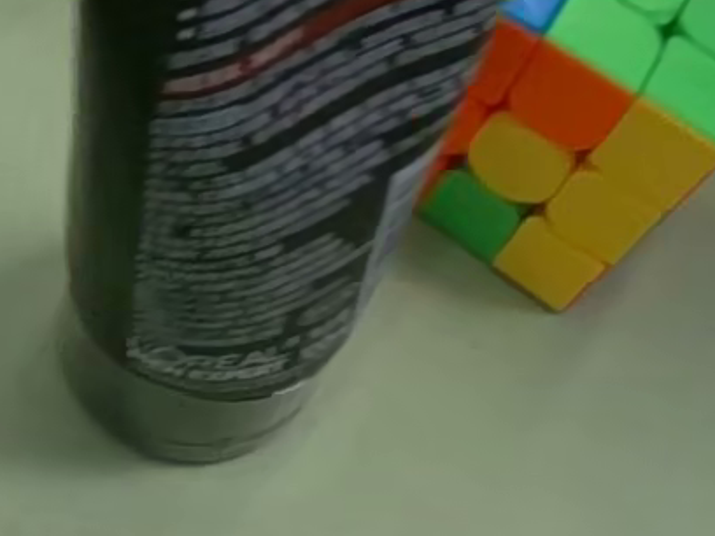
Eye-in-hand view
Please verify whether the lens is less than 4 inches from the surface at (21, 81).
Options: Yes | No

No

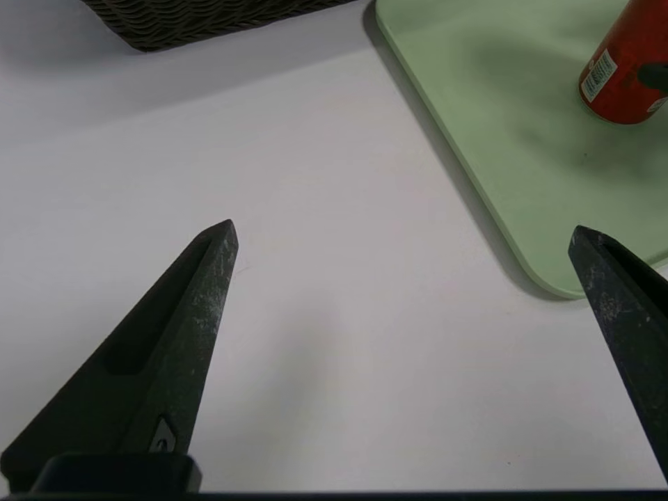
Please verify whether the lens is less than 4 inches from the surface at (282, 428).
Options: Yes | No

No

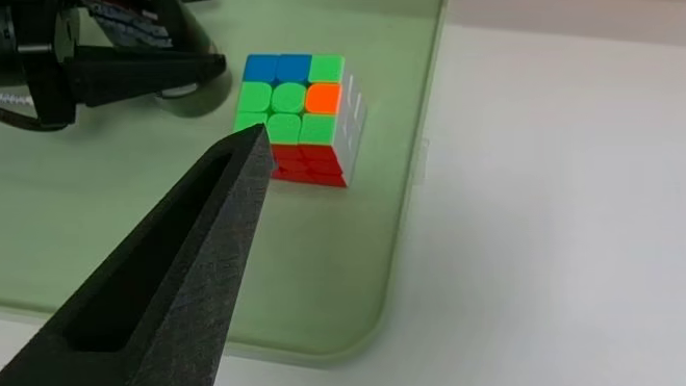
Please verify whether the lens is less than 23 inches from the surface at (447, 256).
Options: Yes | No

Yes

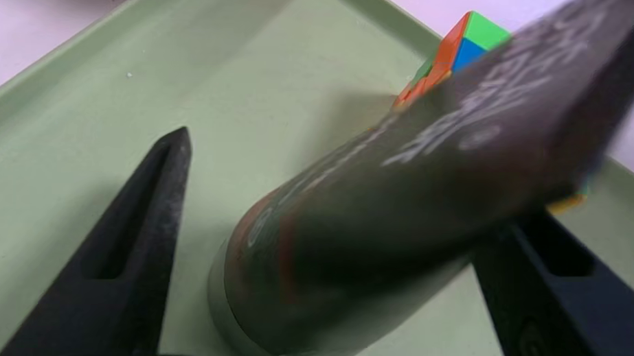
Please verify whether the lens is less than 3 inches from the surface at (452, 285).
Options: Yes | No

No

